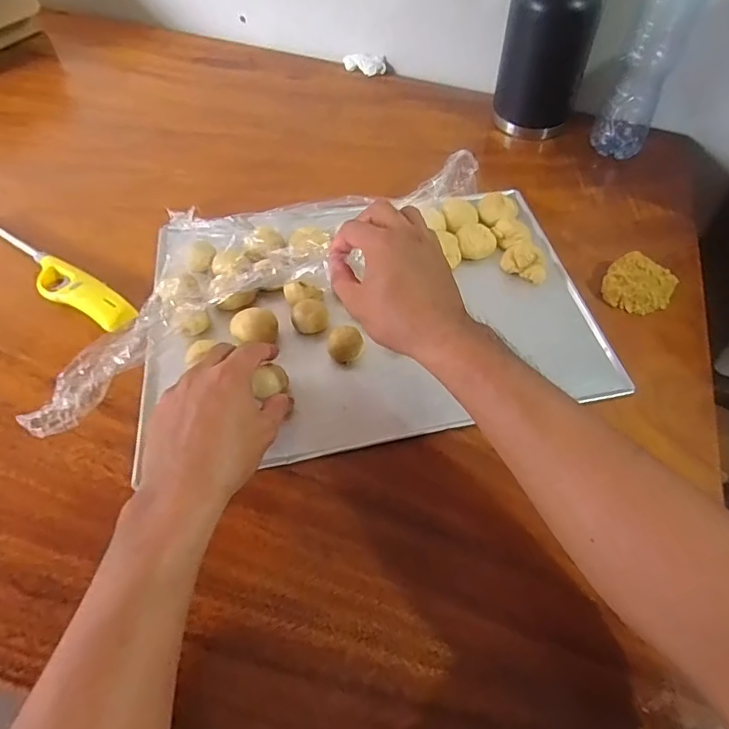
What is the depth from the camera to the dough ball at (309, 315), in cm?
51.2
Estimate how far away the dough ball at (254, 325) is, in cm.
49.7
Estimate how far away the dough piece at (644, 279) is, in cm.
57.1
